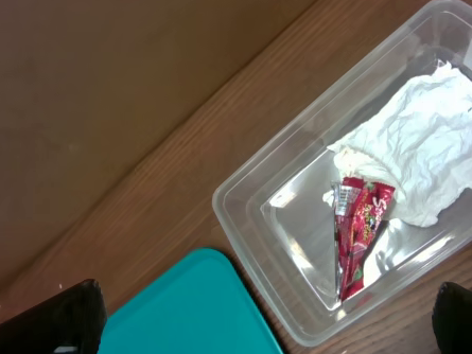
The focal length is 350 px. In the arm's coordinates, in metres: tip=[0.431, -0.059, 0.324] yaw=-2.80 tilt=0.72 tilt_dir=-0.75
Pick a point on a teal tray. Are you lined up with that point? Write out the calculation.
Teal tray: at (191, 322)
Where the gripper would land, going straight down: (377, 257)
Offset right in the image ≈ -0.250 m
Offset up in the image ≈ -0.095 m
Image right, in the arm's axes = (cos(yaw), sin(yaw)) = (cos(-2.80), sin(-2.80)) = (-0.942, -0.335)
Image up, in the arm's axes = (-sin(yaw), cos(yaw)) = (0.335, -0.942)
Move = offset right · image right + offset up · image up = -0.250 · (-0.942, -0.335) + (-0.095) · (0.335, -0.942) = (0.204, 0.173) m
Goal = tip + move = (0.431, -0.059) + (0.204, 0.173) = (0.635, 0.114) m
Length of the move = √(0.204² + 0.173²) = 0.267 m
Lined up (within 0.02 m)? 0.267 ≥ 0.02, so no
